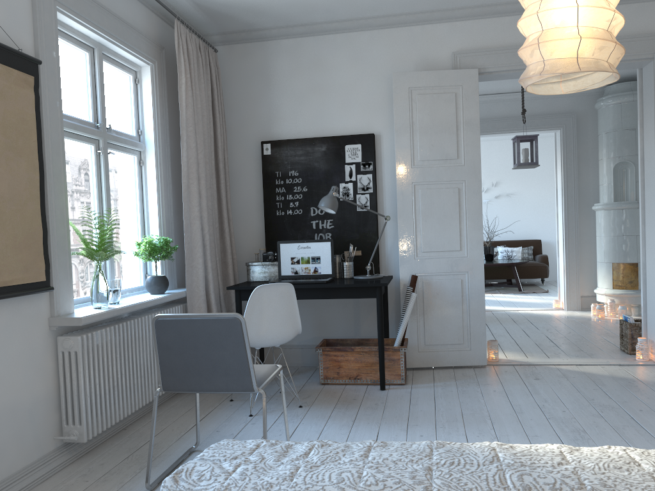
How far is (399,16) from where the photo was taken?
4.47 m

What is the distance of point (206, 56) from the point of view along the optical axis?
4.45 meters

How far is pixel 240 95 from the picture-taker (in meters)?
4.82

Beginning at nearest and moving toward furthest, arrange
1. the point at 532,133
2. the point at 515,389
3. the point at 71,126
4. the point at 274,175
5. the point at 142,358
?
1. the point at 71,126
2. the point at 142,358
3. the point at 515,389
4. the point at 274,175
5. the point at 532,133

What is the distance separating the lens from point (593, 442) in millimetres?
2887

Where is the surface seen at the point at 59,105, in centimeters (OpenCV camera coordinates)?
(-139, -78, 295)

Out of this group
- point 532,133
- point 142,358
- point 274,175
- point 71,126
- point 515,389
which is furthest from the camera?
point 532,133

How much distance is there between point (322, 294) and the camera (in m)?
4.03

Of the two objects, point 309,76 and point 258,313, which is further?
point 309,76

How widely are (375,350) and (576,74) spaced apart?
248cm

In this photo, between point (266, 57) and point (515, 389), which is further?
point (266, 57)

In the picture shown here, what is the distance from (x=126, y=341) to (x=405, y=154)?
97.5 inches

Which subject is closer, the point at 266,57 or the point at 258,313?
the point at 258,313

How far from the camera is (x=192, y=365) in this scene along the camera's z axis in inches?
97.9

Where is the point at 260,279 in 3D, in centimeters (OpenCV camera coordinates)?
(-53, 18, 448)

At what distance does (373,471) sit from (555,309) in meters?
6.82

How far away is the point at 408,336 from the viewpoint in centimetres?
450

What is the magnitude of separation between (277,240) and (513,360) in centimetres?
219

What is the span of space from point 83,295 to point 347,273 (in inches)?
75.6

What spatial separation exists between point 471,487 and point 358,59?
13.4ft

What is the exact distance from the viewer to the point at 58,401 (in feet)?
9.49

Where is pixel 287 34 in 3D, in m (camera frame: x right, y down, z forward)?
(-0.33, -1.82, 4.68)

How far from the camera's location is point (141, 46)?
12.6 ft
